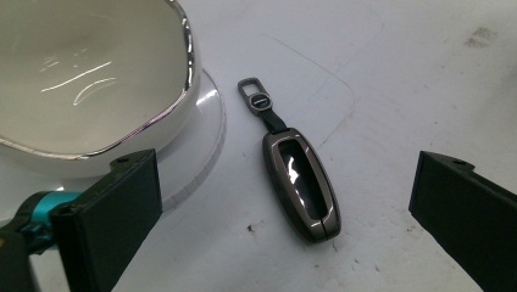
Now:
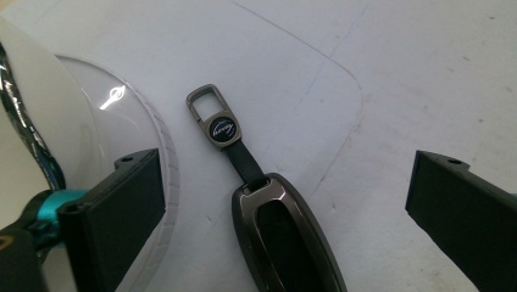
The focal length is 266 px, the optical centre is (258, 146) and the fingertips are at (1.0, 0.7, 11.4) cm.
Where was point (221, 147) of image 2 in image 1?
[258, 111]
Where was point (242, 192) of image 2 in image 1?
[269, 134]
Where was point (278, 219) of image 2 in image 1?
[294, 152]
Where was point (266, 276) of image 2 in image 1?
[286, 185]
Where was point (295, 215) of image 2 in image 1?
[306, 150]
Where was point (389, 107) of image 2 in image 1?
[372, 107]
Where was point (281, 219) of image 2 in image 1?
[296, 152]
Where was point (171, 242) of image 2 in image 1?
[216, 165]
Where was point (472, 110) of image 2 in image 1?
[429, 115]
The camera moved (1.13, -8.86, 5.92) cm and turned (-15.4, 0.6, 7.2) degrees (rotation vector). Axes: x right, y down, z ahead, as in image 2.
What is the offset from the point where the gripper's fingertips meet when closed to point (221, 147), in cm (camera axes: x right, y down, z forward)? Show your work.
Same point in image 1: (258, 111)
Lens distortion: small
With the camera's turn undone = (258, 111) rotated by (15.4, -0.6, -7.2) degrees = (246, 34)
Parallax in y = 34 − 147 = -113 px
Pixels from centre = 34 − 146 = -112 px
Depth = (focal length × move down − pixels from centre × move ahead) / parallax = (266 × (-8.86) − (-112) × 5.92) / (-113) = (-2356.76 − (-663.04)) / (-113) = -1693.72 / (-113) = 15.0 cm
Right of the camera = (x − centre x) × depth / focal length = (221 − 258) × 15.0 / 266 = -2.1 cm
Down from the camera = (y − centre y) × depth / focal length = (147 − 146) × 15.0 / 266 = 0.1 cm
Offset = (right, down, depth) − fingertips = (-2.1, 0.1, 15.0) − (1.0, 0.7, 11.4) = (-3.1, -0.6, 3.6) cm
Is that point where the fingertips would close? no
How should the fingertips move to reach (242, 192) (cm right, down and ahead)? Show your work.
Same point in image 1: (269, 134)
Lens distortion: small
With the camera's turn undone = (269, 134) rotated by (15.4, -0.6, -7.2) degrees = (260, 59)
Parallax in y = 59 − 192 = -133 px
Pixels from centre = 59 − 146 = -87 px
Depth = (focal length × move down − pixels from centre × move ahead) / parallax = (266 × (-8.86) − (-87) × 5.92) / (-133) = (-2356.76 − (-515.04)) / (-133) = -1841.72 / (-133) = 13.8 cm
Right of the camera = (x − centre x) × depth / focal length = (242 − 258) × 13.8 / 266 = -0.8 cm
Down from the camera = (y − centre y) × depth / focal length = (192 − 146) × 13.8 / 266 = 2.4 cm
Offset = (right, down, depth) − fingertips = (-0.8, 2.4, 13.8) − (1.0, 0.7, 11.4) = (-1.8, 1.7, 2.4) cm
Is that point where the fingertips would close? no
